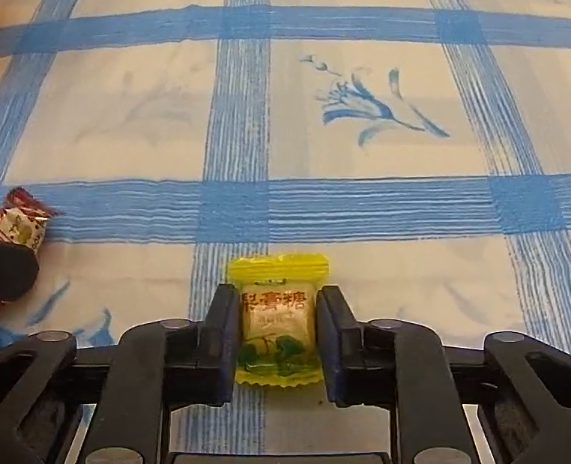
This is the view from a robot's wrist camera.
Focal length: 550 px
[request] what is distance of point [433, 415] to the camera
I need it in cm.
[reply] It's about 7.1 centimeters away.
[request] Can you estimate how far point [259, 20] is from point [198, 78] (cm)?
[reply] It's about 5.3 centimeters.
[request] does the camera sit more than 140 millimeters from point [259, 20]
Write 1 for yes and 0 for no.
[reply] 1
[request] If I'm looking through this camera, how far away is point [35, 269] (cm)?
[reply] It's roughly 17.4 centimeters from the lens.
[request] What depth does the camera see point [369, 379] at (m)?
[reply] Estimated at 0.098 meters.
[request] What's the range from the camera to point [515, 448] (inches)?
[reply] 2.8 inches.
